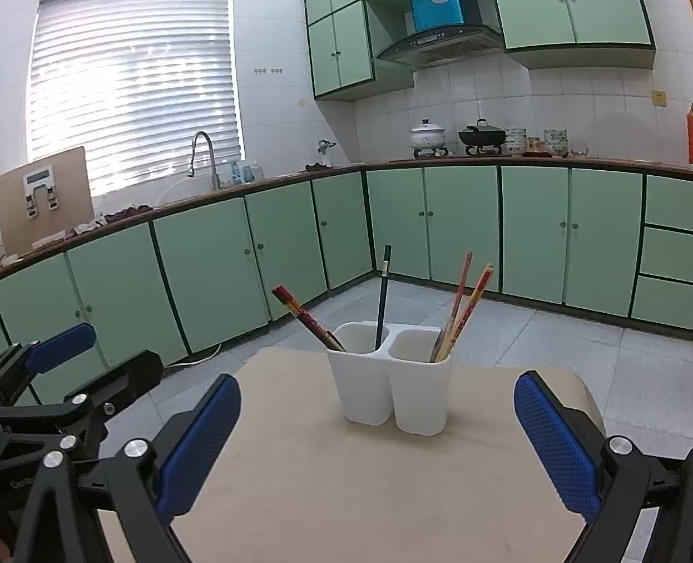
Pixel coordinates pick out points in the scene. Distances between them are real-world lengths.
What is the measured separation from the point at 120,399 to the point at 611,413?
50.02 inches

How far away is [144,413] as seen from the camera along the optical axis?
1.218m

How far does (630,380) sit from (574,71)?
1693 mm

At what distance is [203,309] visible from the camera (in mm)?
1568

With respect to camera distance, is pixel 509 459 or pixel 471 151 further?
pixel 471 151

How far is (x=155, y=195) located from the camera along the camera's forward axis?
5.807 ft

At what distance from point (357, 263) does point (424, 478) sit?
6.476ft

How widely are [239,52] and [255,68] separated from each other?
0.574 ft

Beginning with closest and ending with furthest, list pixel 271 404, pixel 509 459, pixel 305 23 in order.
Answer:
pixel 509 459 → pixel 271 404 → pixel 305 23

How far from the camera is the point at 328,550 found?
0.842ft

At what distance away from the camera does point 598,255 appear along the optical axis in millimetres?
1246

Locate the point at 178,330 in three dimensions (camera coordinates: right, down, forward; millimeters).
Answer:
(-817, 234, 1500)

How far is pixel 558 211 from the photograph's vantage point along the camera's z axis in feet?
4.393

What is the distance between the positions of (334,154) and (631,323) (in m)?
2.375

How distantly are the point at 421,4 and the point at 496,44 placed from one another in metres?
0.567

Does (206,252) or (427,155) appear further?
(427,155)

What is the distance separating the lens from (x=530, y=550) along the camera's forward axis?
0.679 ft

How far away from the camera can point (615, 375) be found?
3.222ft

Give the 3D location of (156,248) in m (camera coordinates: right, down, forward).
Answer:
(-0.867, -0.145, 1.372)

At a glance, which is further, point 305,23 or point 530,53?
point 305,23

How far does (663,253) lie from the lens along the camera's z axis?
99.5 centimetres

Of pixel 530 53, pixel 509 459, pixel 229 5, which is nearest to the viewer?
pixel 509 459

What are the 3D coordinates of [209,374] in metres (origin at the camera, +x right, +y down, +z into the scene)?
(-0.652, 0.433, 1.480)
